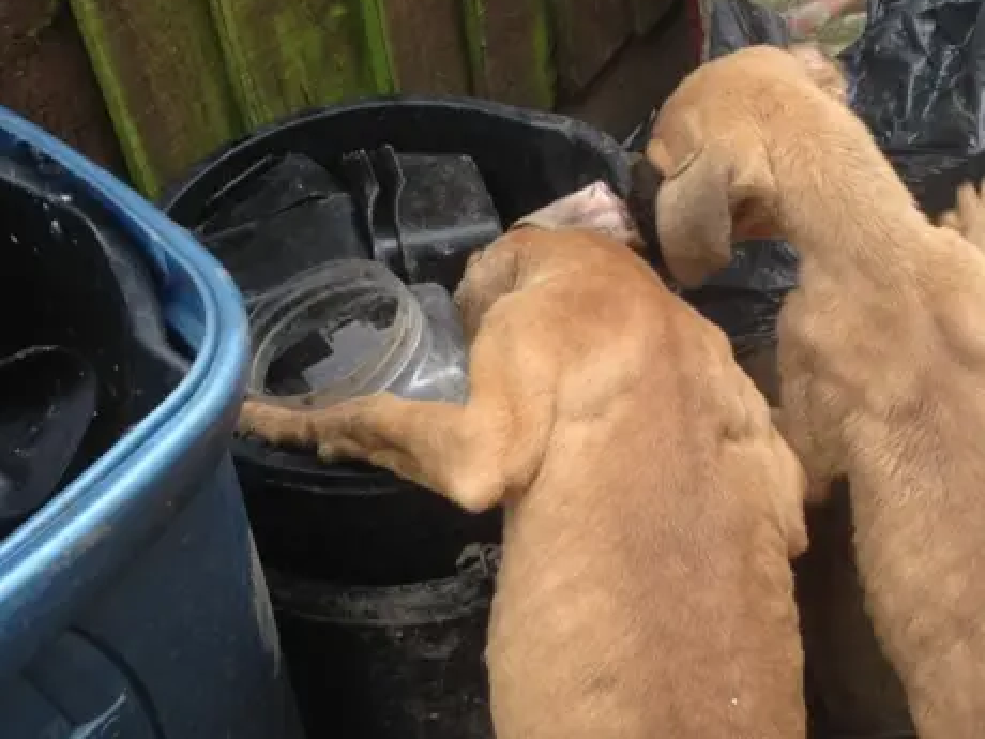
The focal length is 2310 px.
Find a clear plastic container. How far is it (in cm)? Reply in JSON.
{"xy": [356, 339], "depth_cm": 131.0}
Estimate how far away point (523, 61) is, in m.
1.729
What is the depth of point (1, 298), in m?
1.076
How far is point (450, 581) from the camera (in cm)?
124.6
